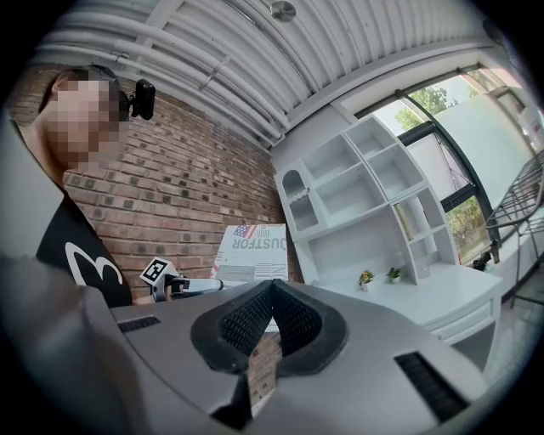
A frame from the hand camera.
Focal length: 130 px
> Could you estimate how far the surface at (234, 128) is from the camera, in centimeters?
120.5 centimeters
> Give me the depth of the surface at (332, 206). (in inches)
40.5 inches
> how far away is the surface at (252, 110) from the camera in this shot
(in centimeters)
100.7 centimeters
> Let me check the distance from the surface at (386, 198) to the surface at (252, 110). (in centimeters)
132.9 centimeters
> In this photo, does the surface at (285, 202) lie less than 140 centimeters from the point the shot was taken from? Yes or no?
Yes
